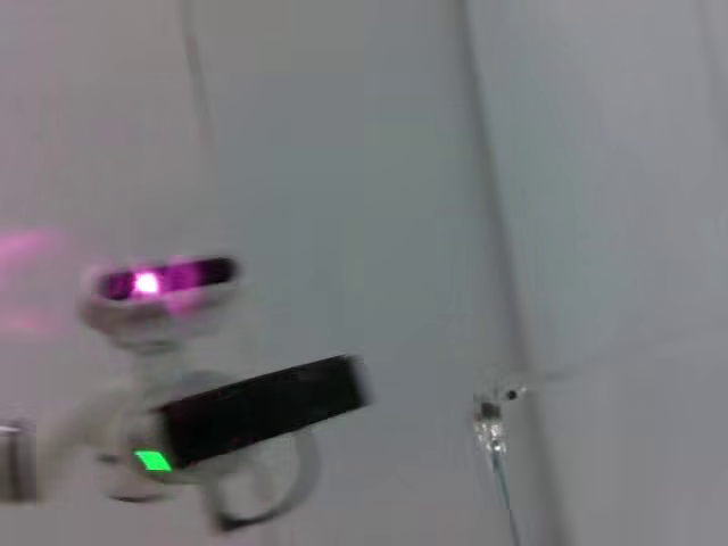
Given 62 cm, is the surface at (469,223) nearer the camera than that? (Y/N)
N

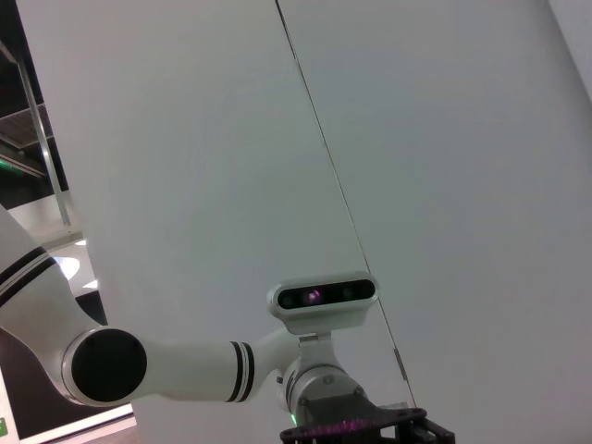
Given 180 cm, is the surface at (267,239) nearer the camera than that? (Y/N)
Y

